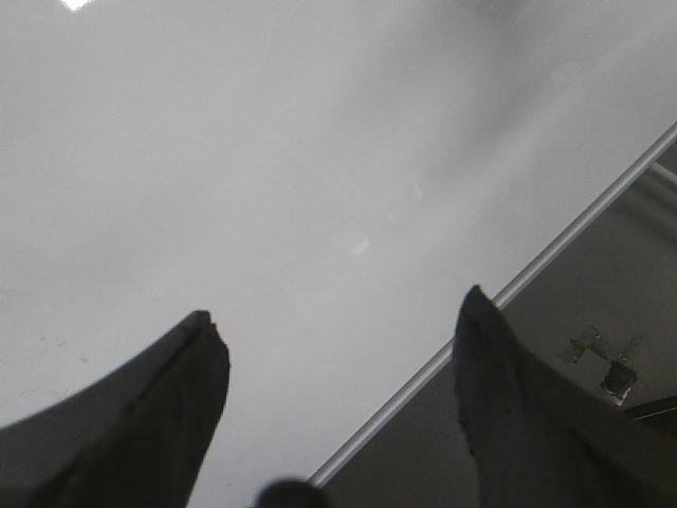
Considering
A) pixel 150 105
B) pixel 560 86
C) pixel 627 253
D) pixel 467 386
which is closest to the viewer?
pixel 467 386

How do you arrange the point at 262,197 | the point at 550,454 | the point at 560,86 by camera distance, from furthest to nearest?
the point at 560,86 > the point at 262,197 > the point at 550,454

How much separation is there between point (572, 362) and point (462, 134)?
796 mm

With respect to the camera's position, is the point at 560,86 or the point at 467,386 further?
the point at 560,86

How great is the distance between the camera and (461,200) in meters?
0.424

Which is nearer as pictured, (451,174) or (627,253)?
(451,174)

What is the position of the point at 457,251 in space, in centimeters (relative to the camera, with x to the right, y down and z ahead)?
(10.0, 1.6, 44.1)

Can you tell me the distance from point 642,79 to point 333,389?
0.387 m

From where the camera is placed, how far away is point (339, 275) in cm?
39.5

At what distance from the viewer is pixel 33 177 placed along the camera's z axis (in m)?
0.284

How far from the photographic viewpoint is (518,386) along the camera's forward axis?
8.9 centimetres

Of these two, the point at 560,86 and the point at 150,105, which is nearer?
the point at 150,105

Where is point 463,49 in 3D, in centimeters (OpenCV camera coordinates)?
(8.9, -13.1, 37.5)

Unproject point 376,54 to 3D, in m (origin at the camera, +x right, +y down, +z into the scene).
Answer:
(0.025, -0.118, 0.348)

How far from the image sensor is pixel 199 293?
1.145ft

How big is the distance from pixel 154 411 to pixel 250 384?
1.049 ft

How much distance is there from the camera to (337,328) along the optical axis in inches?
16.15

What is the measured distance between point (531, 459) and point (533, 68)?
38.5cm

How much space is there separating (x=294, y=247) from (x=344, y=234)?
0.129 feet

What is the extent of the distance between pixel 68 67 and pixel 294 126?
0.131 metres

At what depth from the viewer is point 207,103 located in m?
0.312

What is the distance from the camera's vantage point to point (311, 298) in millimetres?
390

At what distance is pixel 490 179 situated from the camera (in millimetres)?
429
